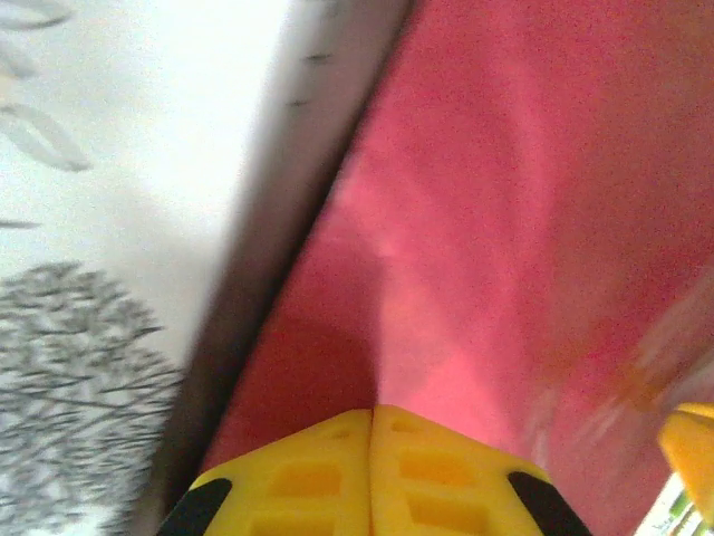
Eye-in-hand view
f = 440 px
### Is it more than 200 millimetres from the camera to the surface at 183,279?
no

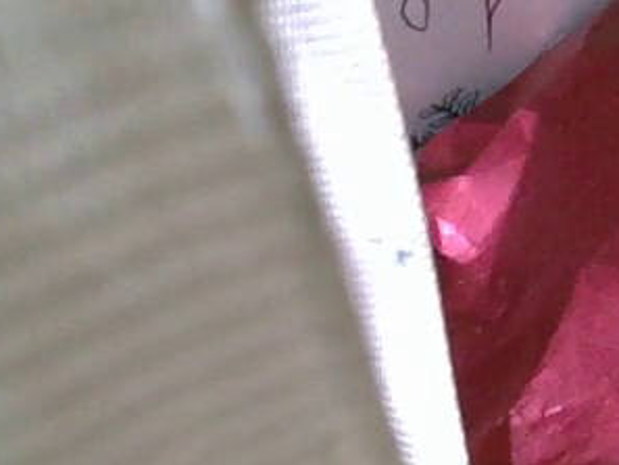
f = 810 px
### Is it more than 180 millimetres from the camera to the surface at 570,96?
no

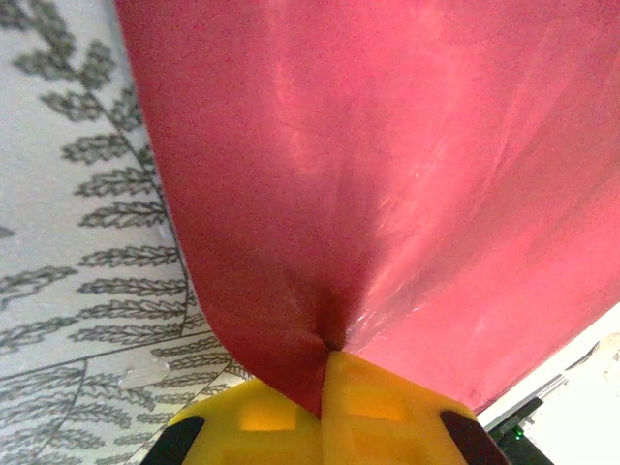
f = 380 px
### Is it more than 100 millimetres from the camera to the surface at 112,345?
no

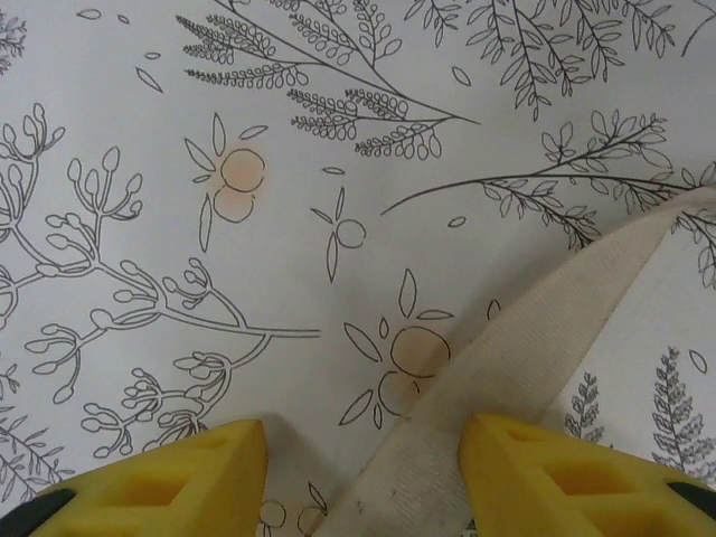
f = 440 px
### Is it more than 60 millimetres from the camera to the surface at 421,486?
yes

